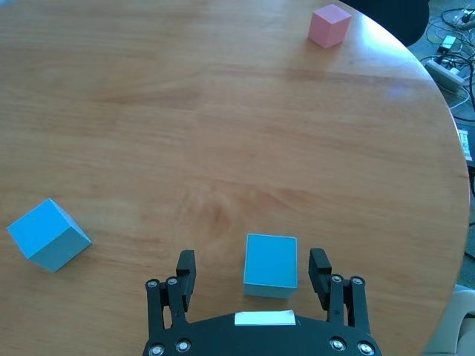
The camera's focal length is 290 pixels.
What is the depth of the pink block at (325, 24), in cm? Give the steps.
Actual size ~ 4.1 cm
Edge pixels: (311, 20), (345, 31)
Apparent size = sqrt((345 - 311)**2 + (31 - 20)**2) = 36 px
Distance = focal length * actual size / apparent size = 290 * 4.1 / 36 = 33.0 cm
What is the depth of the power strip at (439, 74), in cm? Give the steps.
Actual size ~ 18.5 cm
Edge pixels: (424, 65), (459, 86)
Apparent size = sqrt((459 - 424)**2 + (86 - 65)**2) = 41 px
Distance = focal length * actual size / apparent size = 290 * 18.5 / 41 = 130.9 cm
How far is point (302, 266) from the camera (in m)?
0.198
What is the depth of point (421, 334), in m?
0.174
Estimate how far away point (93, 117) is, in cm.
27.9
